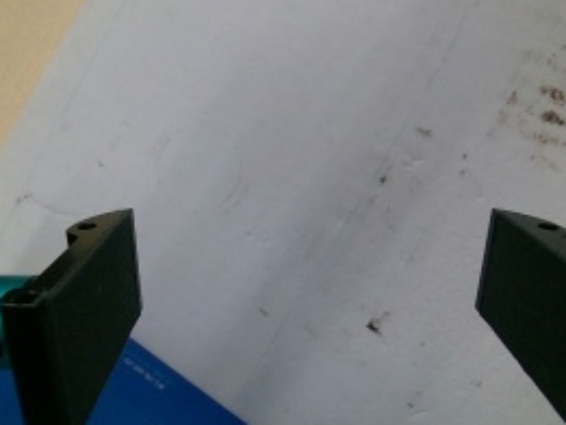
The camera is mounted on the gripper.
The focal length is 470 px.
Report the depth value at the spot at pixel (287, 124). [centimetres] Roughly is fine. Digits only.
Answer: 26
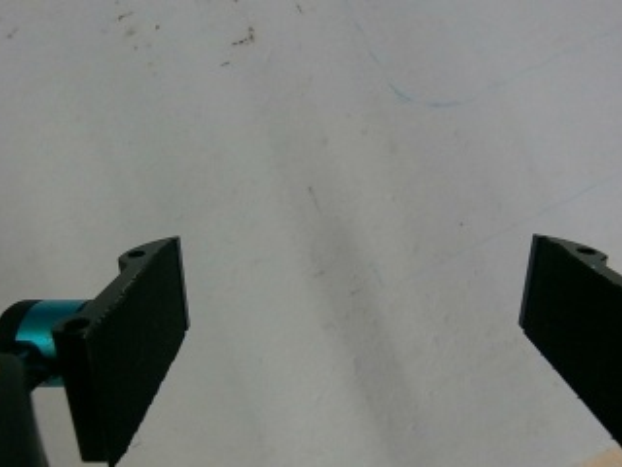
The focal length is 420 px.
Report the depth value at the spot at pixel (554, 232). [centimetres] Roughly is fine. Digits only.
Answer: 23
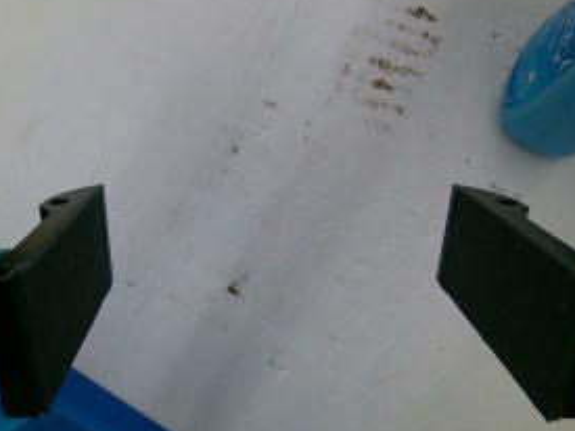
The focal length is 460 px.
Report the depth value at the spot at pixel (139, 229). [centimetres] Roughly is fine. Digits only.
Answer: 25
